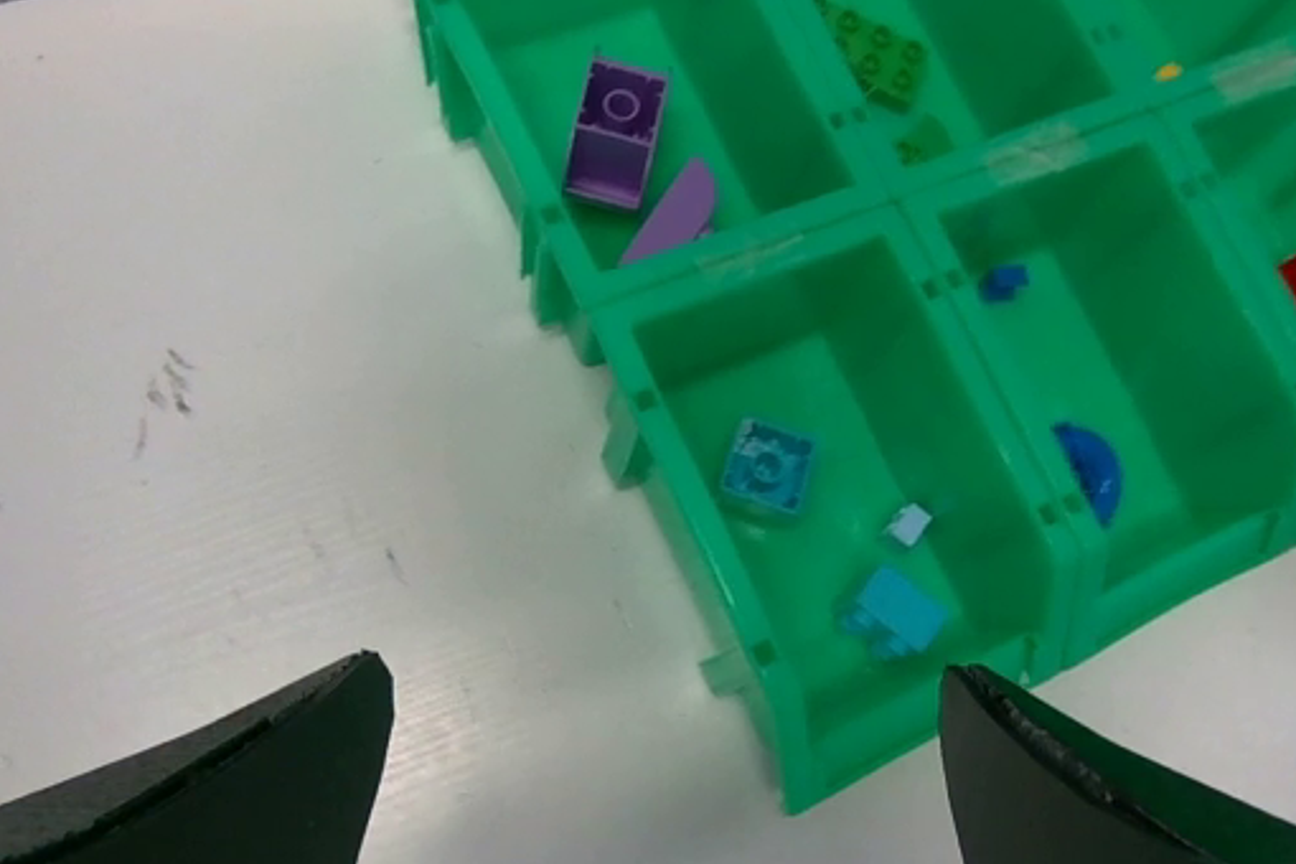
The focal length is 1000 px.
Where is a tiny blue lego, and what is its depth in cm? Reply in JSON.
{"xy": [893, 611], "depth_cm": 36.8}
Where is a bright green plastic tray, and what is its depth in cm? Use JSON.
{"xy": [832, 318], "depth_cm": 40.7}
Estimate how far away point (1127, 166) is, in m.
0.392
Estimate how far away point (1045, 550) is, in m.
0.338
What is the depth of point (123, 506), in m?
0.357
